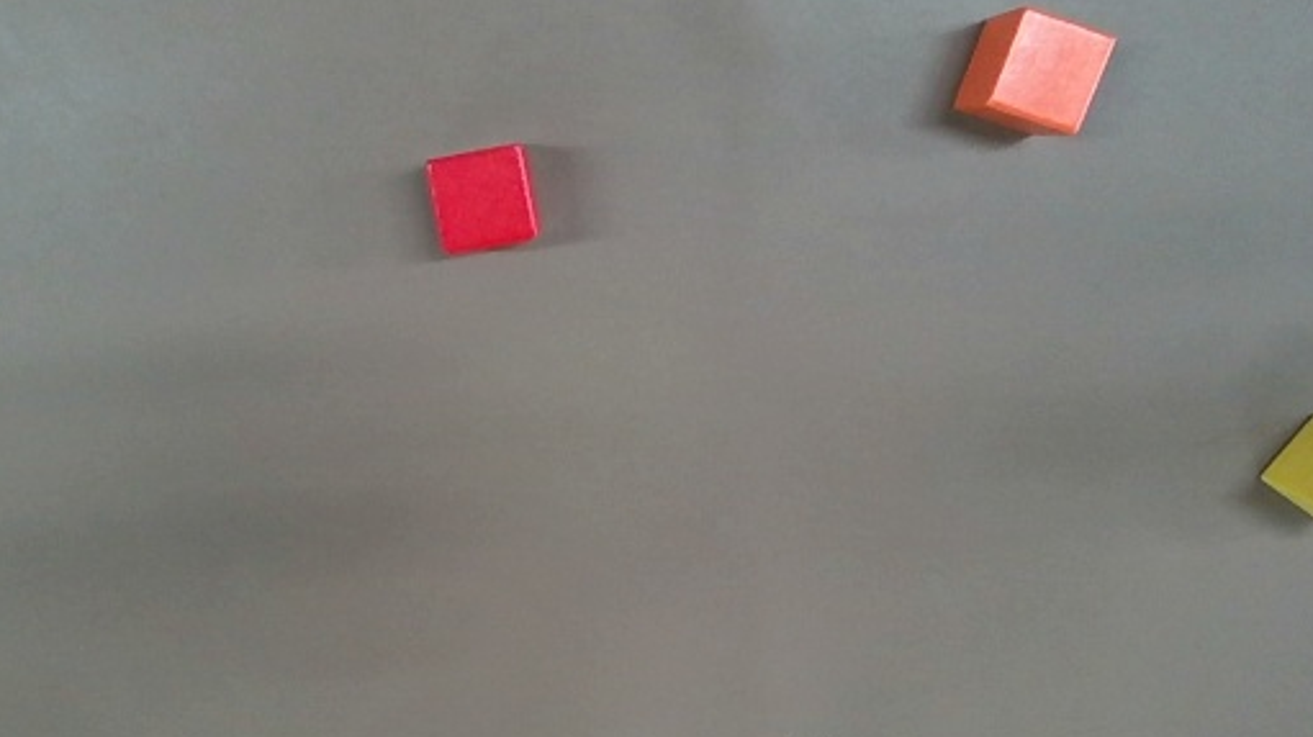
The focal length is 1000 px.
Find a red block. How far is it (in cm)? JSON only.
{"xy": [481, 188], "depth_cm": 50.1}
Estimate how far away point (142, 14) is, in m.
0.527
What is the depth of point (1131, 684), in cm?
61.7
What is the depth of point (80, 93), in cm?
53.8
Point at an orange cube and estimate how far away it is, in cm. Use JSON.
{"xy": [1034, 68], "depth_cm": 48.8}
